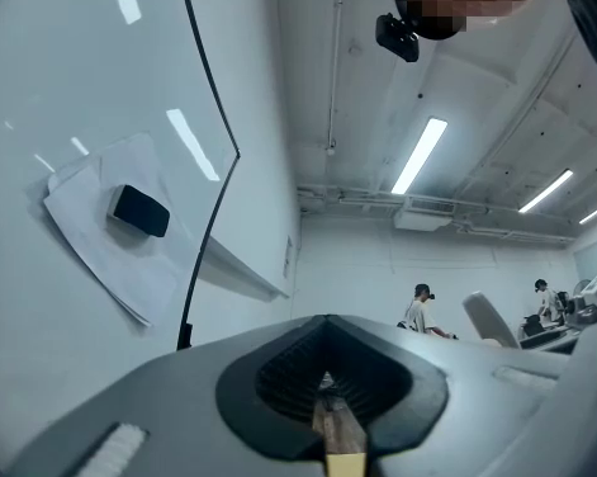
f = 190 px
Need the closer of the spot at (202,100) and the spot at (256,175) to the camera. Answer: the spot at (202,100)
Which lies at the greater depth: the spot at (287,278) or the spot at (365,105)? Answer: the spot at (287,278)
How far away from the viewer does the spot at (481,189) sit? Answer: around 2.62 m
In this picture, how far from the camera is the spot at (503,213)? Answer: around 2.82 m
